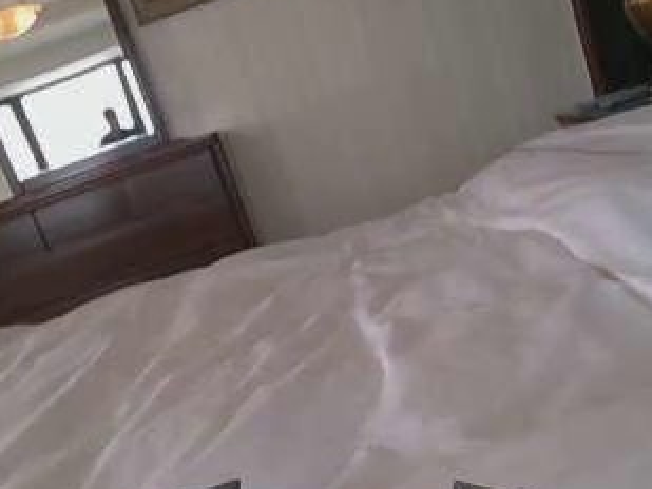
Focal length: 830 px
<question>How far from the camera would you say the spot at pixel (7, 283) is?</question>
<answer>3.10 m</answer>
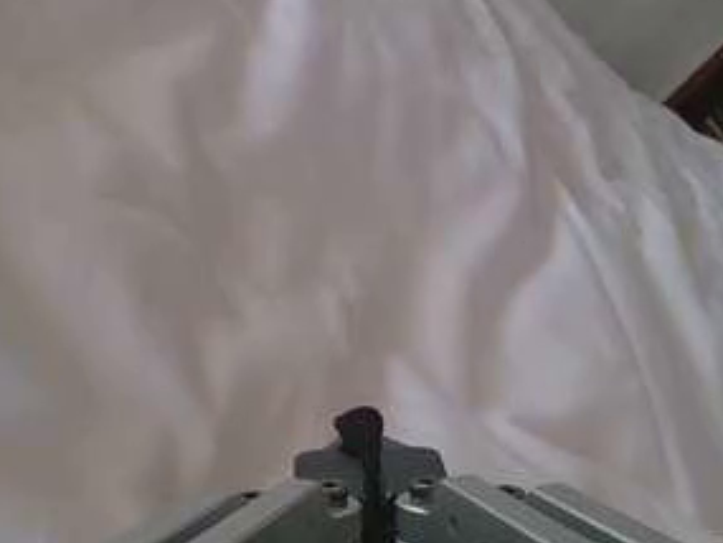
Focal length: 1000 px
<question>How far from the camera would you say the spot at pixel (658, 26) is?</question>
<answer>3.55 m</answer>
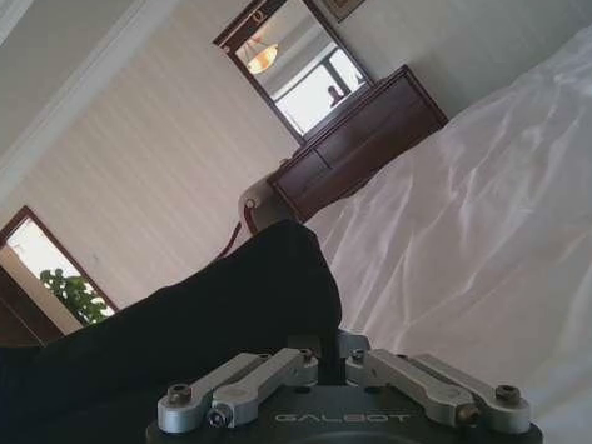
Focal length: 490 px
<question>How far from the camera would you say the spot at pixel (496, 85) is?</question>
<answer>3.23 m</answer>
